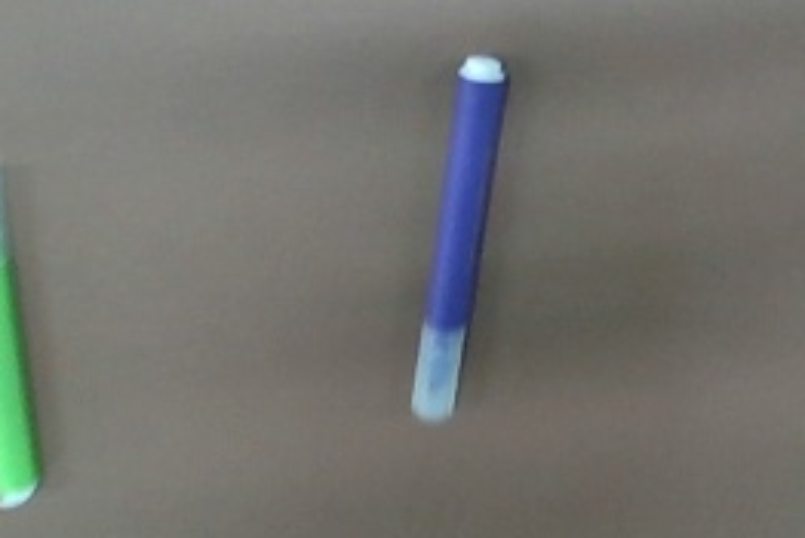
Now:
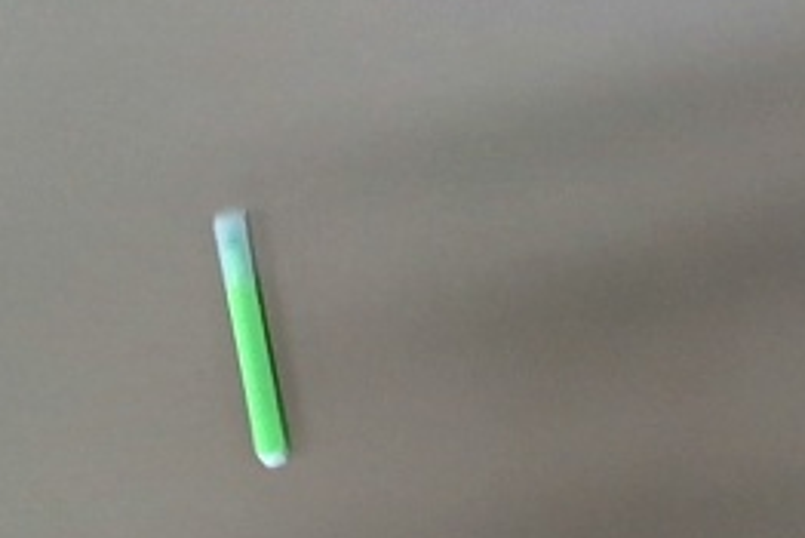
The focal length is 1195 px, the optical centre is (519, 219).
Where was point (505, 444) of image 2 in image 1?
[330, 501]
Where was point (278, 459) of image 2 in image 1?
[22, 496]
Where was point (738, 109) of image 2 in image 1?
[686, 95]
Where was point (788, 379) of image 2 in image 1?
[707, 452]
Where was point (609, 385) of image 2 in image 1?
[475, 439]
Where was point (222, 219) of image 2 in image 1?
out of view
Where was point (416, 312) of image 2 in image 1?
[225, 320]
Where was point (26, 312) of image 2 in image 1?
out of view
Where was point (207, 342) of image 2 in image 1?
out of view
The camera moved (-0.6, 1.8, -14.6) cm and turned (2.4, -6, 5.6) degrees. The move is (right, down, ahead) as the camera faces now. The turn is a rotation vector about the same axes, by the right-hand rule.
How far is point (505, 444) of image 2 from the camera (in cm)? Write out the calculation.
In image 1: (330, 501)
Lens distortion: small
Corrected for the turn = (330, 501) rotated by (-2.4, 6, -5.6) degrees = (486, 562)
Shift in y = 562 - 444 = 118 px
Pixels from centre = 562 - 219 = 343 px
Depth = (focal length × move down - pixels from centre × move ahead) / shift = (1195 × 1.8 - 343 × (-14.6)) / 118 = (2151 - (-5007.8)) / 118 = 7158.8 / 118 = 60.7 cm
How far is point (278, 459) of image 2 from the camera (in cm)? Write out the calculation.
In image 1: (22, 496)
Lens distortion: small
Corrected for the turn = (22, 496) rotated by (-2.4, 6, -5.6) degrees = (189, 579)
Shift in y = 579 - 459 = 120 px
Pixels from centre = 579 - 219 = 360 px
Depth = (focal length × move down - pixels from centre × move ahead) / shift = (1195 × 1.8 - 360 × (-14.6)) / 120 = (2151 - (-5256)) / 120 = 7407 / 120 = 61.7 cm
